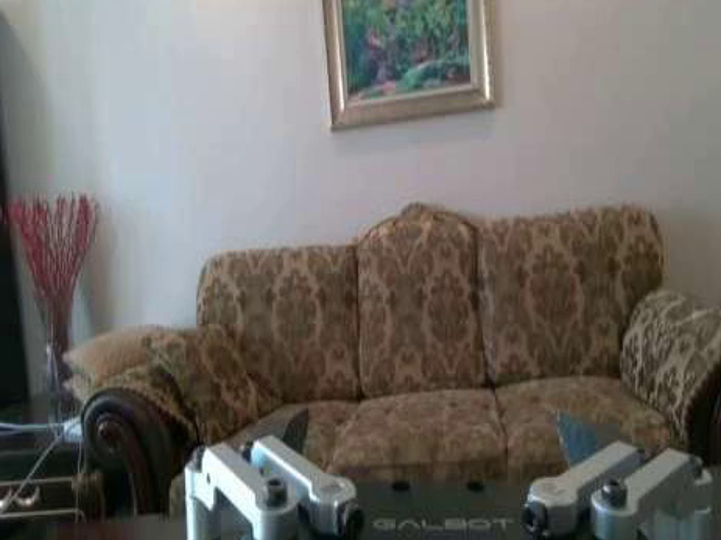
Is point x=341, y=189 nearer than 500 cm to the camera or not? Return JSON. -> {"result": true}
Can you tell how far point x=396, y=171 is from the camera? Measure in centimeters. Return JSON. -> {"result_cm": 248.8}
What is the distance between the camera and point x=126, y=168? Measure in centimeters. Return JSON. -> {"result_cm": 273.0}
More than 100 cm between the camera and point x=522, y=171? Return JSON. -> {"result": true}
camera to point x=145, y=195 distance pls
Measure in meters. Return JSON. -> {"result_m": 2.717}
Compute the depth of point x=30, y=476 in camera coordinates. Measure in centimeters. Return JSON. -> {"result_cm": 188.5}
